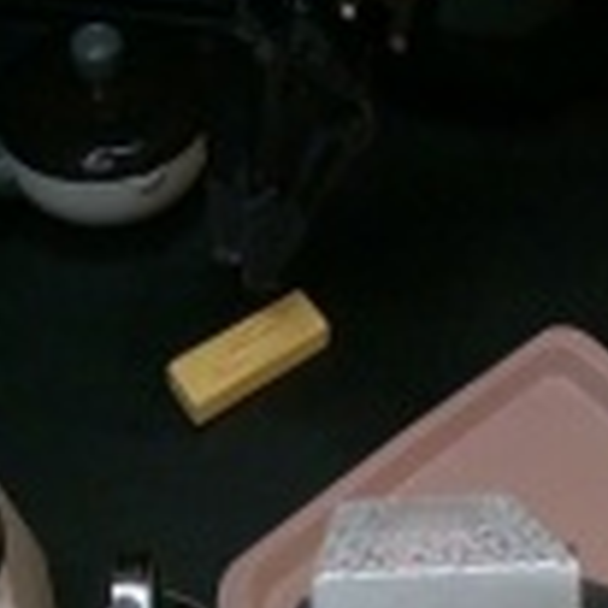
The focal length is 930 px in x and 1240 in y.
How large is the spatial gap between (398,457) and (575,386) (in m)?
0.101

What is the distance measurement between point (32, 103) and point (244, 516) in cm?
21.6

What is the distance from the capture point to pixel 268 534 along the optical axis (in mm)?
405

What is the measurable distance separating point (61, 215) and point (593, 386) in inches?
11.09

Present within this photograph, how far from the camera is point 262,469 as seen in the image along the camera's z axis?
1.401 ft

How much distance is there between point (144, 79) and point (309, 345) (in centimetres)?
14.9

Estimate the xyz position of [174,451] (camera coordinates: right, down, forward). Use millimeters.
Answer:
(-59, 52, 434)

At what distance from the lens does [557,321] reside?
482 mm

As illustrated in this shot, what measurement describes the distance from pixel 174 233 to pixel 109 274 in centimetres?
4.0

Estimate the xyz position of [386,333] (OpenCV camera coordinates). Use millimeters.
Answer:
(43, 12, 478)

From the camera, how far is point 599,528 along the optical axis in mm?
398

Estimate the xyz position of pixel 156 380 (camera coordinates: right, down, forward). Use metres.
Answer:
(-0.070, 0.029, 0.460)

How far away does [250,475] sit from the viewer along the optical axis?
42.5 cm

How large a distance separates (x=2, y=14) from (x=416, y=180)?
11.54 inches

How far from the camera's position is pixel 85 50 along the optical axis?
52.0 centimetres

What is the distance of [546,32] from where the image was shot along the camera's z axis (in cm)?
60.3

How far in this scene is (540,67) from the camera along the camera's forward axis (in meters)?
0.588

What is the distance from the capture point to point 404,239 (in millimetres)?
522
